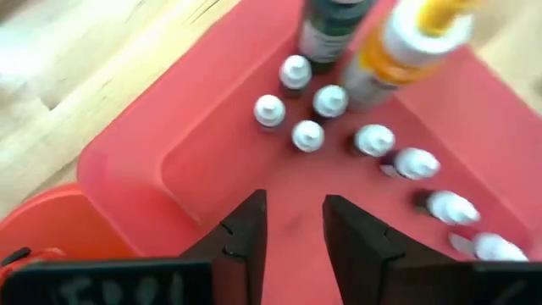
how to center the jaws on the white-capped bottle at (307,132)? left or right, up or down, how much
Answer: Move 0.9 cm right and 1.4 cm up to align with the white-capped bottle at (307,132).
